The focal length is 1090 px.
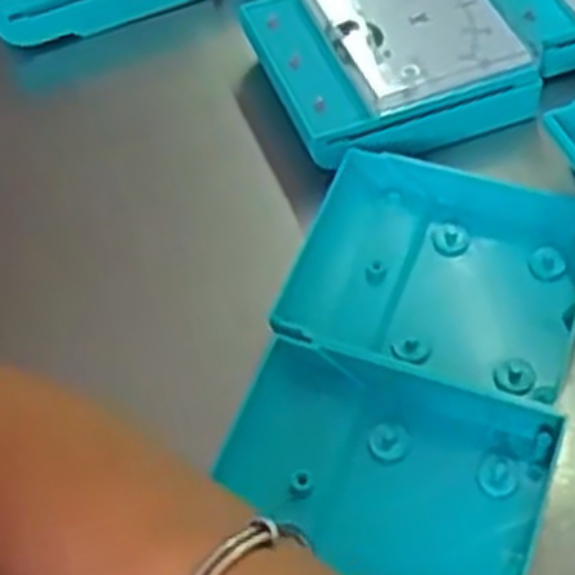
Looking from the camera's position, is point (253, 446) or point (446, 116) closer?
point (253, 446)

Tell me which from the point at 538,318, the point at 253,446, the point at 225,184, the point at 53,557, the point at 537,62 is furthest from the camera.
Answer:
the point at 225,184

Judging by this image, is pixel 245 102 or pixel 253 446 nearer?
pixel 253 446

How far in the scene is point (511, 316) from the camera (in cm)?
45.2

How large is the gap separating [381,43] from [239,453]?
0.681 feet

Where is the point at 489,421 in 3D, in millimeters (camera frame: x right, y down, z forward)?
(77, 51, 419)

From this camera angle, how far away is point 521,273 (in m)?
0.464

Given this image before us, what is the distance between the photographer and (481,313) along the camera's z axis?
1.492ft

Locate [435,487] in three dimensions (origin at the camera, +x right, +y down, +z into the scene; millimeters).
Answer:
(55, 74, 409)

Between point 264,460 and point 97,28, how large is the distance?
271mm

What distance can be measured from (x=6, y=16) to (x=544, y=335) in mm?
305

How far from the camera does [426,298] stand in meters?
0.461

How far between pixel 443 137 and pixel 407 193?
0.041 metres

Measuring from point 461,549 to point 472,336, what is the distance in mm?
92

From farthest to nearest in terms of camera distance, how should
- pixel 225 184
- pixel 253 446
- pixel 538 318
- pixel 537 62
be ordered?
pixel 225 184
pixel 537 62
pixel 538 318
pixel 253 446

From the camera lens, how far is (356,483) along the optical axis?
41.0cm

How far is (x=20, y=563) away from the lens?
317mm

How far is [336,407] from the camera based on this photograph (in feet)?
1.390

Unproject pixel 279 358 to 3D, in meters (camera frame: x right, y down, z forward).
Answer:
(-0.003, 0.027, 0.426)

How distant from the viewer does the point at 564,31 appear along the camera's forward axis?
512mm

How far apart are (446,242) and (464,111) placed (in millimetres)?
68

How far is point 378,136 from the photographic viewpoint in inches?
19.22

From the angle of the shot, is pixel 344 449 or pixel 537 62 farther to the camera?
pixel 537 62
